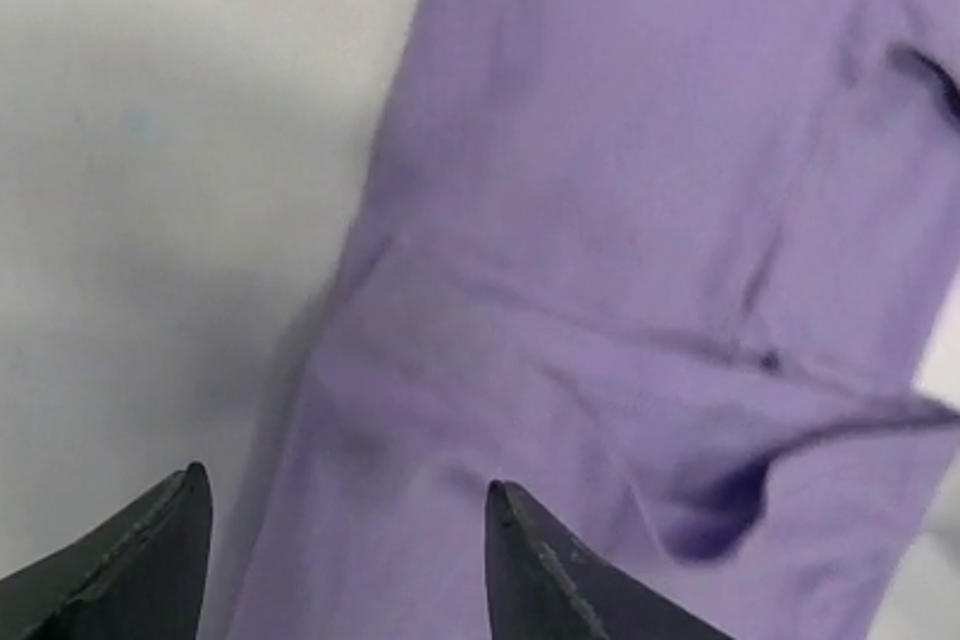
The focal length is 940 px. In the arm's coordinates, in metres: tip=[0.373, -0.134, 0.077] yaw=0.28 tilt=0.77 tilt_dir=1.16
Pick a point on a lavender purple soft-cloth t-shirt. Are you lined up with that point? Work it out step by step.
Lavender purple soft-cloth t-shirt: at (734, 58)
Going straight down, the gripper lands at: (201, 387)
Error right in the picture ≈ 0.146 m
Error up in the picture ≈ 0.069 m
Picture right, in the arm's axes = (cos(yaw), sin(yaw)) = (cos(0.28), sin(0.28)) = (0.961, 0.276)
Picture up, in the arm's axes = (-sin(yaw), cos(yaw)) = (-0.276, 0.961)
Move = error right · picture right + error up · picture up = 0.146 · (0.961, 0.276) + 0.069 · (-0.276, 0.961) = (0.121, 0.107) m
Goal = tip + move = (0.373, -0.134) + (0.121, 0.107) = (0.494, -0.027) m
Distance to move = √(0.121² + 0.107²) = 0.162 m
Lined up (within 0.02 m)? 0.162 ≥ 0.02, so no
